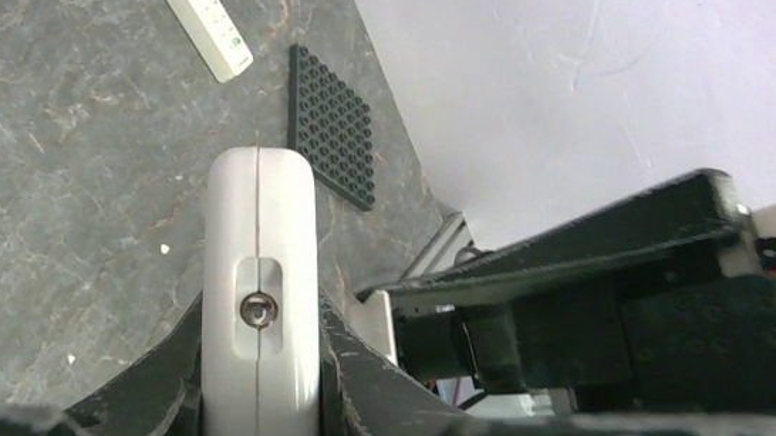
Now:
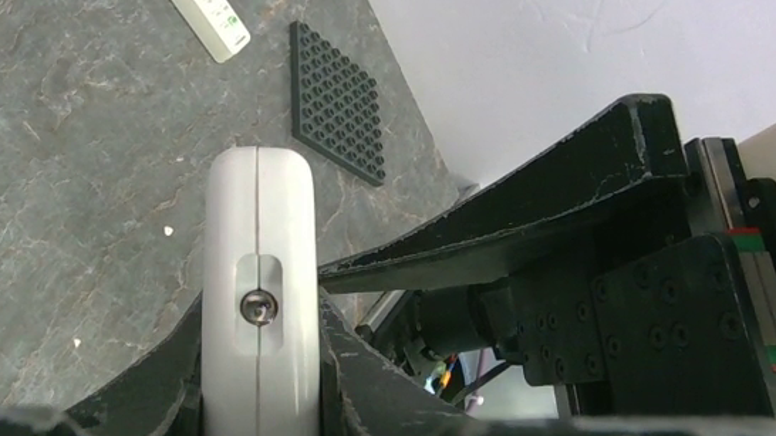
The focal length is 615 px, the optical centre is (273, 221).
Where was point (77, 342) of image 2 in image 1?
[71, 359]
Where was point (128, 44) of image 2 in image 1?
[134, 60]
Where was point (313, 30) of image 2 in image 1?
[312, 54]
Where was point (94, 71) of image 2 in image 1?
[100, 86]
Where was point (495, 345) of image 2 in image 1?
[474, 375]
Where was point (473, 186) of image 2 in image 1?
[456, 214]
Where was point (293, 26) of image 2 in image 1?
[293, 49]
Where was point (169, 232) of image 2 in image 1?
[166, 250]
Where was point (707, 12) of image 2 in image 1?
[689, 61]
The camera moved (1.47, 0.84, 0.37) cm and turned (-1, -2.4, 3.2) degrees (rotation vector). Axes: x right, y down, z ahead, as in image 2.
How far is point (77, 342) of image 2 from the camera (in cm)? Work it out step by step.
Match in image 1: (71, 359)
Lens distortion: small
With the camera's turn undone = (71, 359) rotated by (1, 2.4, -3.2) degrees = (107, 356)
Disparity in x = 107 - 77 = 30 px
Pixels from centre = 107 - 273 = -166 px
Depth = (focal length × move right - pixels from centre × move ahead) / disparity = (615 × 1.47 - (-166) × 0.37) / 30 = (904.05 - (-61.42)) / 30 = 965.47 / 30 = 32.2 cm
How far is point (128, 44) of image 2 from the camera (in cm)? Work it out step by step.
Match in image 1: (134, 60)
Lens distortion: small
With the camera's turn undone = (134, 60) rotated by (1, 2.4, -3.2) degrees = (151, 57)
Disparity in x = 151 - 128 = 23 px
Pixels from centre = 151 - 273 = -122 px
Depth = (focal length × move right - pixels from centre × move ahead) / disparity = (615 × 1.47 - (-122) × 0.37) / 23 = (904.05 - (-45.14)) / 23 = 949.19 / 23 = 41.3 cm
